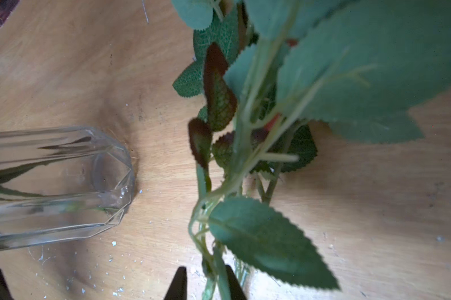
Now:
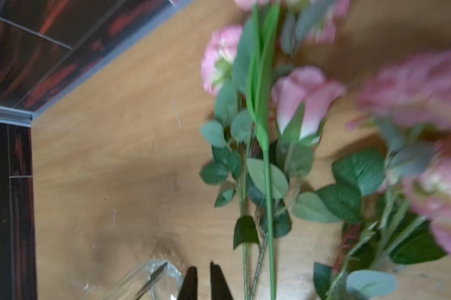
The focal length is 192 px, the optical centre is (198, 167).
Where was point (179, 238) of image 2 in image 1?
[144, 190]
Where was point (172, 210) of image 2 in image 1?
[136, 150]
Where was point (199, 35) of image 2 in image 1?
out of view
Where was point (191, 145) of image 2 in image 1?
[163, 45]
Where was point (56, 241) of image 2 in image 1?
hidden
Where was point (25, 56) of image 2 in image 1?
out of view
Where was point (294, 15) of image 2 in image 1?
out of view
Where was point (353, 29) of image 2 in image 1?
out of view
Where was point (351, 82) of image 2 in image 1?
out of view
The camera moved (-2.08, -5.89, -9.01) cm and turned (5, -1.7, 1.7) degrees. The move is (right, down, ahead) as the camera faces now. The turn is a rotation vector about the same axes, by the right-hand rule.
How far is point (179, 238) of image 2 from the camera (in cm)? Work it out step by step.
In image 1: (144, 190)
Lens distortion: small, but non-square pixels can throw off triangulation
Estimated depth ~ 28.9 cm
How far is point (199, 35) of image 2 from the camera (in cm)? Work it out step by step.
In image 1: out of view, so can't triangulate
Estimated depth ~ 27.0 cm
